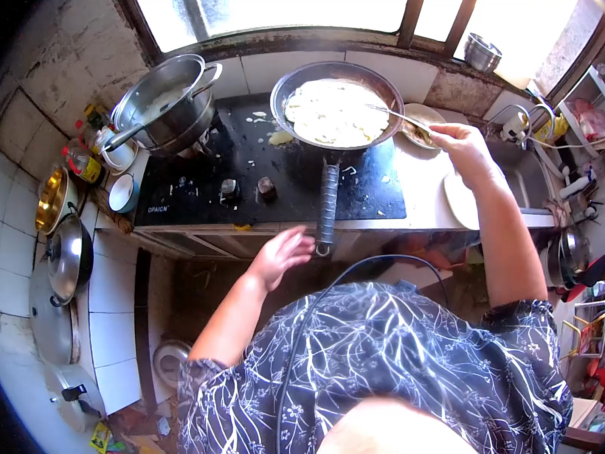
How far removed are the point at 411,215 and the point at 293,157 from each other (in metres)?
0.364

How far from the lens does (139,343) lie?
91.3 centimetres

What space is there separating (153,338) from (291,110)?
128.6 cm

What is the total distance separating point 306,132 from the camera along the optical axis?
18.86 inches

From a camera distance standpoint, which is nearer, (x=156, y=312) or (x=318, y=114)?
(x=318, y=114)

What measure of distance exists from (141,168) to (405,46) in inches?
36.61

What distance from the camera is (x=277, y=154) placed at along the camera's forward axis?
1.866 feet

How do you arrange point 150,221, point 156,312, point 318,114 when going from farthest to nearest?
point 156,312 → point 150,221 → point 318,114

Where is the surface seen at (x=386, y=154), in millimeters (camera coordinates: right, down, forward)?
(217, -191, 558)

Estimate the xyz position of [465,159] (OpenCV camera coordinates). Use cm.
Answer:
(21.0, -8.8, 23.9)

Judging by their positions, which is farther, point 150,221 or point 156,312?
point 156,312

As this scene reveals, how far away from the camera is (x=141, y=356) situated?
902 millimetres

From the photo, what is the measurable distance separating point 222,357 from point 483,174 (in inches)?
18.16

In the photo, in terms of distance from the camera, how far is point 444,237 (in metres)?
0.768

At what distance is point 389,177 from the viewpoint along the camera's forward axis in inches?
21.49

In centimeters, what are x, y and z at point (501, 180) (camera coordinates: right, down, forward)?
(24.9, -5.9, 20.9)

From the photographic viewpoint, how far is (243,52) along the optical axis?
0.572 m

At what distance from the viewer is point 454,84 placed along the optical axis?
0.597 metres

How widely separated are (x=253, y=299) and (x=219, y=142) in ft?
1.443

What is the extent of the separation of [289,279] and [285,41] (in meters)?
0.972

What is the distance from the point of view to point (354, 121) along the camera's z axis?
480 millimetres

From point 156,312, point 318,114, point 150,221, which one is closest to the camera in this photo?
point 318,114
